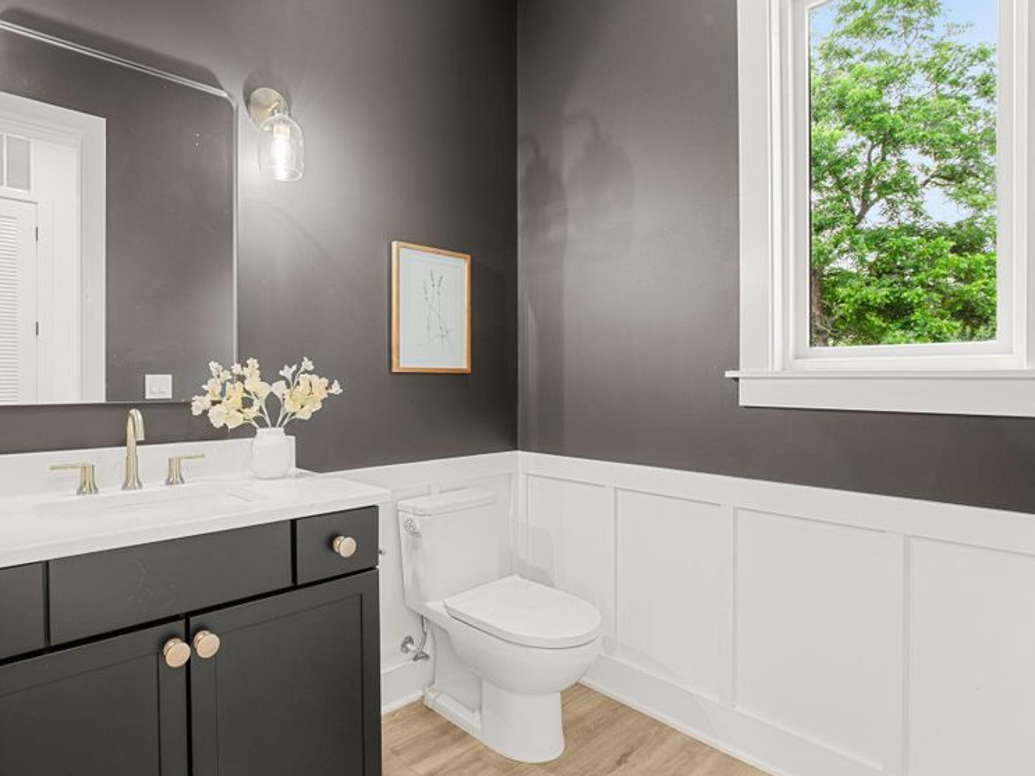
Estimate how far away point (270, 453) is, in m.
1.762
